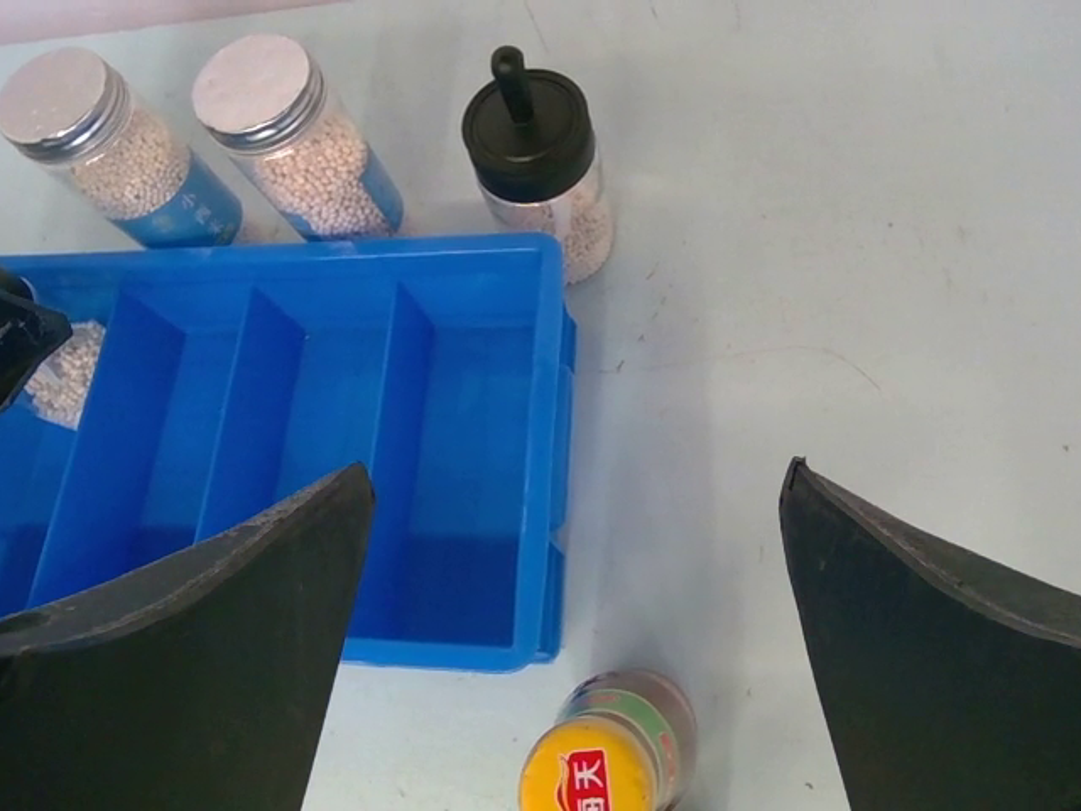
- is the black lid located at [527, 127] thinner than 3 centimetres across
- No
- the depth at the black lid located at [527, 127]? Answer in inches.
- The black lid located at [527, 127] sits about 13.3 inches away.
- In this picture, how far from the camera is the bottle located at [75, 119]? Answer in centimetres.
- That's 32.8 centimetres.
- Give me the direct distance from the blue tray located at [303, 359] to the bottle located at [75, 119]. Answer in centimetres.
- Estimated: 16.1 centimetres.
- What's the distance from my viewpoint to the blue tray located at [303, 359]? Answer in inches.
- 17.1 inches, roughly.
